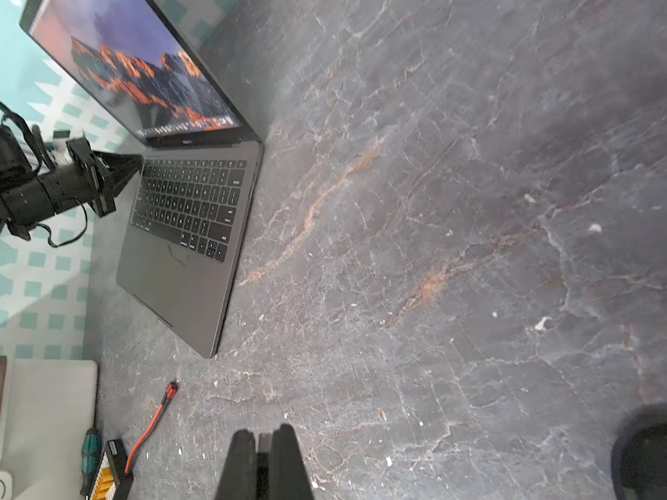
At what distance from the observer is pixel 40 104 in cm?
56.3

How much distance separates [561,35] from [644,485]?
0.651 ft

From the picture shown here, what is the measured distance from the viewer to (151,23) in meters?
0.28

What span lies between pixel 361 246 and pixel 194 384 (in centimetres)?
23.9

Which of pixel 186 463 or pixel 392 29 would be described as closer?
pixel 392 29

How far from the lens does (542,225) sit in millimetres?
204

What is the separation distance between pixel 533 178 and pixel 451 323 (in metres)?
0.08

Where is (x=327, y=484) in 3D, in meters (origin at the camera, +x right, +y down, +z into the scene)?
(-0.006, 0.154, 0.245)

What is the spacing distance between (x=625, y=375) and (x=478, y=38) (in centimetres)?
18.6

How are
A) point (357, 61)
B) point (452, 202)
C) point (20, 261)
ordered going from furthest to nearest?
point (20, 261) > point (357, 61) > point (452, 202)

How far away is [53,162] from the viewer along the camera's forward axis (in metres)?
0.47

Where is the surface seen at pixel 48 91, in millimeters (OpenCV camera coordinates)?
(-509, -267, 543)

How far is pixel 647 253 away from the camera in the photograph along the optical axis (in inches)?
7.11

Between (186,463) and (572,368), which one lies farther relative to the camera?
(186,463)

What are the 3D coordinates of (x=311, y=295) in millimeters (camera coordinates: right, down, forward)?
(-20, 34, 283)

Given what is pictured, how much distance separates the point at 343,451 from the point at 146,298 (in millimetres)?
352

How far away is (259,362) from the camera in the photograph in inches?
11.97

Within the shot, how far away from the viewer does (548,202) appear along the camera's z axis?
8.03 inches

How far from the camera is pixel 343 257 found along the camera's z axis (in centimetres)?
27.2

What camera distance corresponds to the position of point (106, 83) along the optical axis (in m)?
0.38

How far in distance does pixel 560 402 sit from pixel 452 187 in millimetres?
117

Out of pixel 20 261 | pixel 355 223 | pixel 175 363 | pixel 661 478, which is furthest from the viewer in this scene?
pixel 20 261

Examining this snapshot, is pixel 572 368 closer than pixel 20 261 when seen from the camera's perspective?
Yes
